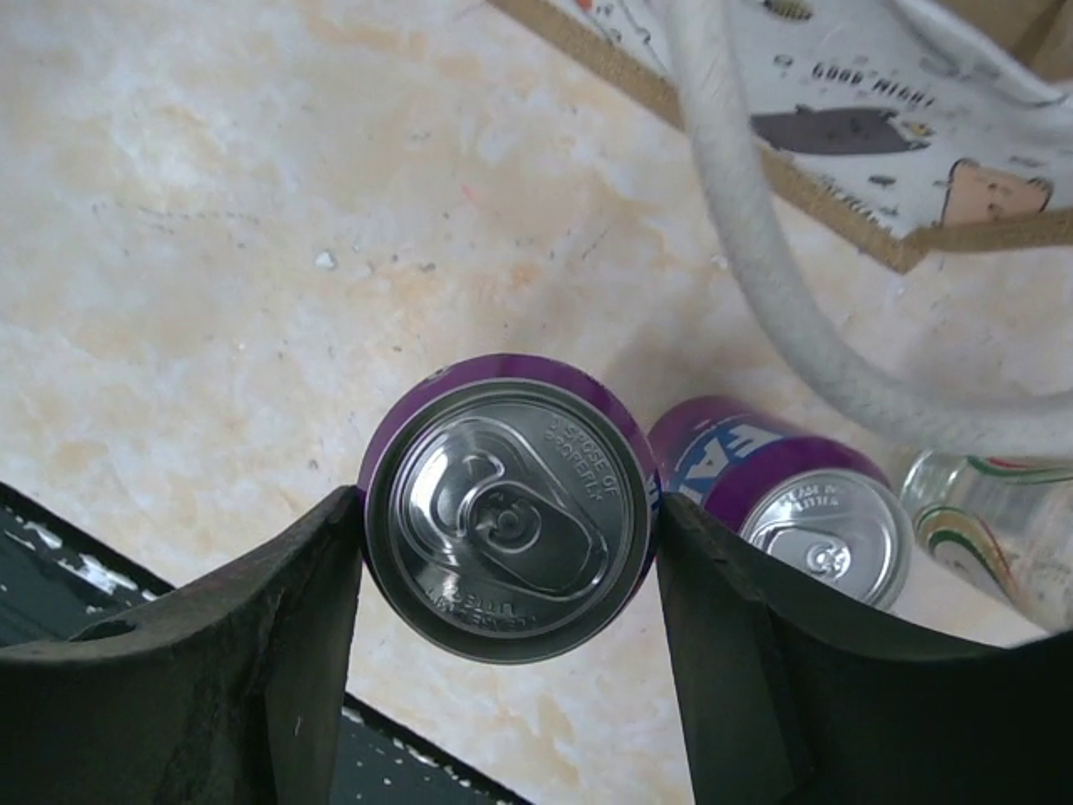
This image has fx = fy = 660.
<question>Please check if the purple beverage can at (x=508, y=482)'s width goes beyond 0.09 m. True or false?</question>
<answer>False.</answer>
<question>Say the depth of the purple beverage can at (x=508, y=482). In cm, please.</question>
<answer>Approximately 13 cm.</answer>
